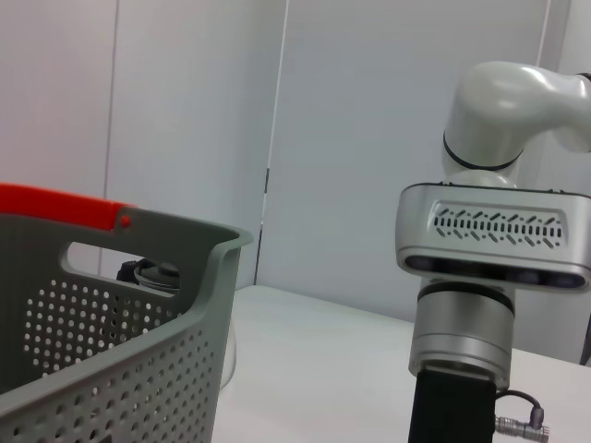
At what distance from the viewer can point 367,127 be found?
2.952 feet

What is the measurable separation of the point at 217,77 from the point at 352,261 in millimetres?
368

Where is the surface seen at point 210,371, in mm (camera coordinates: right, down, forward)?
(-50, 94, 359)

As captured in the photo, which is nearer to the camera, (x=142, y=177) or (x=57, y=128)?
(x=57, y=128)

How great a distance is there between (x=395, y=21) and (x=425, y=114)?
150mm

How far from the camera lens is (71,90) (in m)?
0.54

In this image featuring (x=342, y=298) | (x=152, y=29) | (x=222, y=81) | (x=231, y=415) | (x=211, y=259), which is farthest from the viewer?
(x=342, y=298)

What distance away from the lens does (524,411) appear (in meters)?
0.61

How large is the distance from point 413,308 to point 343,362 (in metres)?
0.27

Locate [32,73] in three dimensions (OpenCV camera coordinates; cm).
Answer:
(-22.6, -13.4, 50.1)

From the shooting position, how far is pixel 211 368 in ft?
1.18

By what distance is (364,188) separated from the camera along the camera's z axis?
2.995ft

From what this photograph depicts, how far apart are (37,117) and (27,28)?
0.08 metres

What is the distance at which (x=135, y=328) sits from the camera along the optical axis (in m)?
0.45

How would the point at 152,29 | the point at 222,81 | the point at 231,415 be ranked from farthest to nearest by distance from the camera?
the point at 222,81 → the point at 152,29 → the point at 231,415

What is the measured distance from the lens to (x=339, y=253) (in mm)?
939

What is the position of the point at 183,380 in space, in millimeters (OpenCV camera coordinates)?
(-60, 89, 322)

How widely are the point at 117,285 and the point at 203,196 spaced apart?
1.163ft

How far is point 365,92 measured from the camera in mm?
895

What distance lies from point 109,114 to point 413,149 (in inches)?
18.77

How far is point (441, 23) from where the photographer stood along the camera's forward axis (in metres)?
0.85

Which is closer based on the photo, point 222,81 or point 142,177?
point 142,177

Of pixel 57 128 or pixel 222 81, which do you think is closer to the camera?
pixel 57 128
